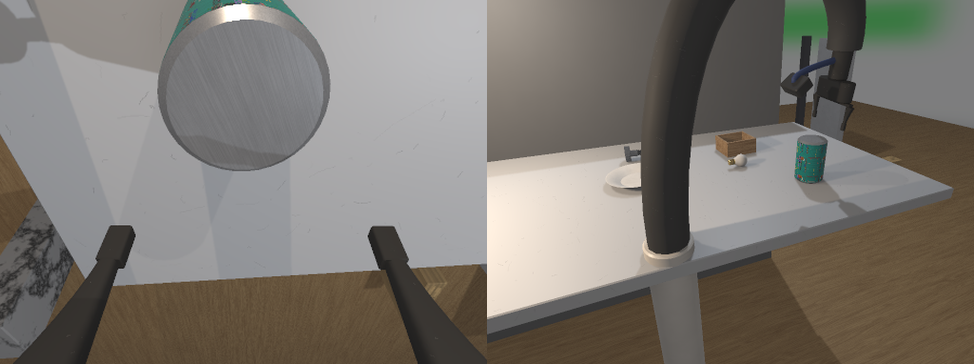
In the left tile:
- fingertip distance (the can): 6.3 cm
